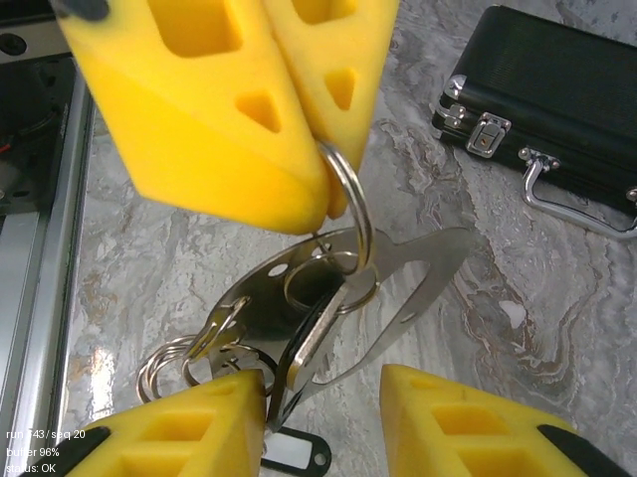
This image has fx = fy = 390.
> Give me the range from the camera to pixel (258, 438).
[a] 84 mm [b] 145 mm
a
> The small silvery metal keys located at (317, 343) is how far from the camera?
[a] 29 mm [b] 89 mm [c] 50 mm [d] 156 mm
b
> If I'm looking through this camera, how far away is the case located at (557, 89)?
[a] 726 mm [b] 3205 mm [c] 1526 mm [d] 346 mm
d
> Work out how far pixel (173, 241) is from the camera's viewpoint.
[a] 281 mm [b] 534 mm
a
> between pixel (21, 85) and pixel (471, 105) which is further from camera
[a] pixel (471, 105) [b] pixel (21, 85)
a
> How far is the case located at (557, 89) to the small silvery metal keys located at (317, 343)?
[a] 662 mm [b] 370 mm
b
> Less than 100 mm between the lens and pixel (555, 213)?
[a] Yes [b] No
b
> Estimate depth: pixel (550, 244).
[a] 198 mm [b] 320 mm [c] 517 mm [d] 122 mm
b
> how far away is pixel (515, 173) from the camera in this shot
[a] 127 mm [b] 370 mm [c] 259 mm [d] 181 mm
b
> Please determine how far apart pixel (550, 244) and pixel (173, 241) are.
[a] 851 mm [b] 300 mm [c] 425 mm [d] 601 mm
b
